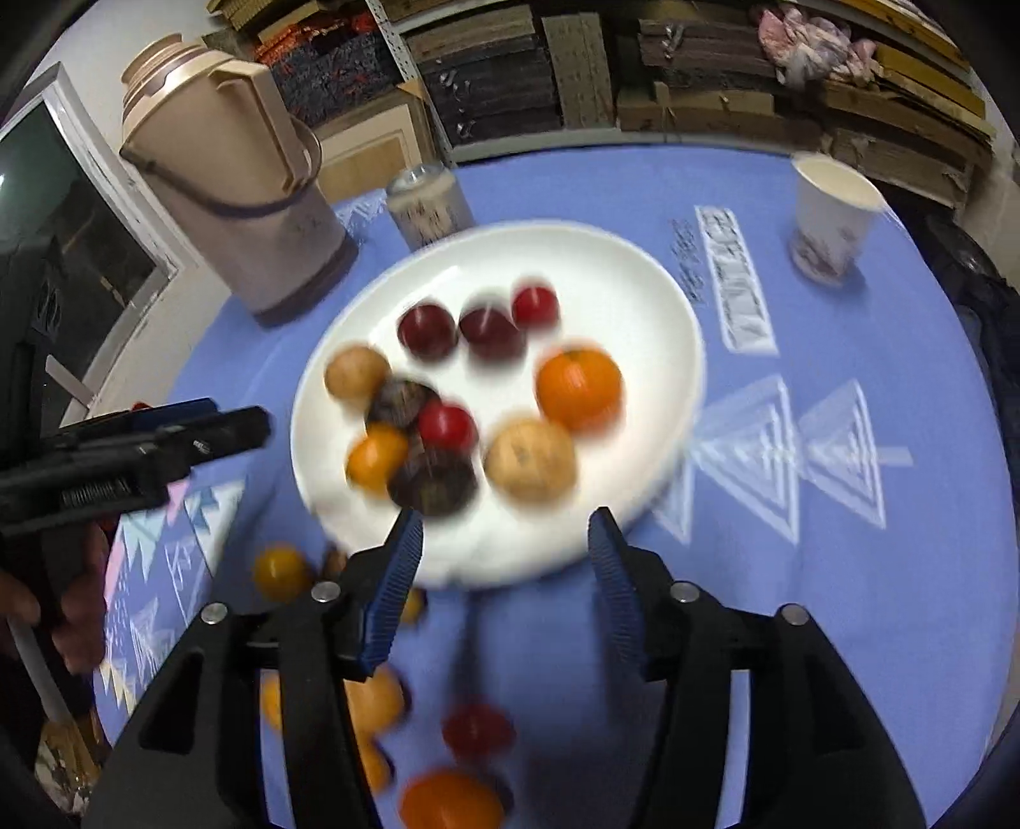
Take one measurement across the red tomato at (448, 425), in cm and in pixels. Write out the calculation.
Physical span ≈ 3.2 cm
Endpoints: (418, 419), (477, 432)
Span in the image = √((477 - 418)² + (432 - 419)²) = 60 px
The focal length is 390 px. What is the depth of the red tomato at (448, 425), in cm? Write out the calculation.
Distance = focal length · physical span / span in the image = 390 · 3.2 / 60 = 20.8 cm
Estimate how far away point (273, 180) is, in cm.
27.5
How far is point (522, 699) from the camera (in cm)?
14.8
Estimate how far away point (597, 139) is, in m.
0.94
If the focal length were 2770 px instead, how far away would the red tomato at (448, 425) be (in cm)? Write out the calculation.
Distance = focal length · physical span / span in the image = 2770 · 3.2 / 60 = 147.7 cm
